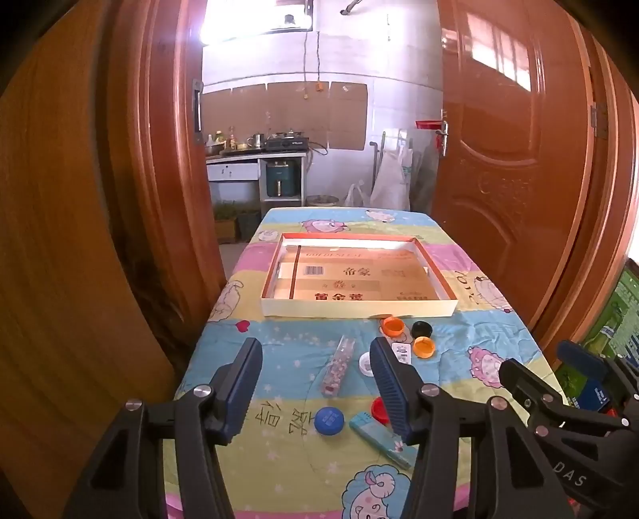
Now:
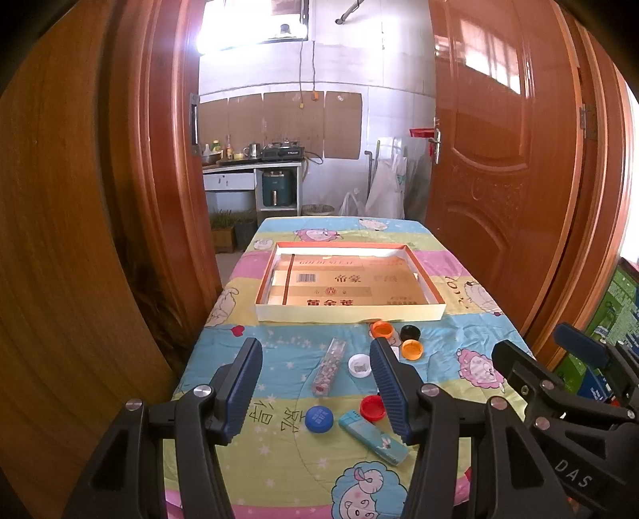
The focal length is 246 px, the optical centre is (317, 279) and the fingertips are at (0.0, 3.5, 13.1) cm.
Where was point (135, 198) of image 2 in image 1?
[135, 190]
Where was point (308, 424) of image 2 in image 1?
[317, 426]
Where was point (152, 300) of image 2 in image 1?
[153, 296]
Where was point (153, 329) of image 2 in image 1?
[154, 327]
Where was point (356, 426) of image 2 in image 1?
[367, 428]
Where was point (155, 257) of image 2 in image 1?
[155, 251]
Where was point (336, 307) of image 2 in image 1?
[344, 302]
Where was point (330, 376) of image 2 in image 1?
[341, 376]
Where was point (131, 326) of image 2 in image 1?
[129, 326]
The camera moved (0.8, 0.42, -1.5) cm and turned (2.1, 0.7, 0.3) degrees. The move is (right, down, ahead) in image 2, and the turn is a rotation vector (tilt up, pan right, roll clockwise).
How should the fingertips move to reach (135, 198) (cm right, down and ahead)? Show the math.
In image 1: (135, 190)
Lens distortion: too large to triangulate
Estimated depth ~ 21.8 cm
Right of the camera ~ -21.3 cm
Down from the camera ~ -9.5 cm
From the fingertips = (right, down, depth) - fingertips = (-21.3, -9.5, 21.8) - (0.0, 3.5, 13.1) = (-21.3, -13.0, 8.7) cm
If I closed now, would that point be between the fingertips? no
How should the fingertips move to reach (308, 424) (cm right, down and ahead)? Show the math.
In image 1: (317, 426)
Lens distortion: large, but it mostly cancels out here
Without the rotation = (317, 426) rotated by (-2.1, -0.7, -0.3) degrees = (315, 439)
Disparity in y = 439 - 424 = 15 px
Pixels from centre = 439 - 279 = 160 px
Depth = (focal length * move down - pixels from centre * move ahead) / disparity = (246 * 0.42 - 160 * (-1.5)) / 15 = (103.32 - (-240)) / 15 = 343.32 / 15 = 22.9 cm
Right of the camera ~ -1.0 cm
Down from the camera ~ 15.4 cm
From the fingertips = (right, down, depth) - fingertips = (-1.0, 15.4, 22.9) - (0.0, 3.5, 13.1) = (-1.0, 11.9, 9.8) cm
If I closed now, would that point be between the fingertips? no
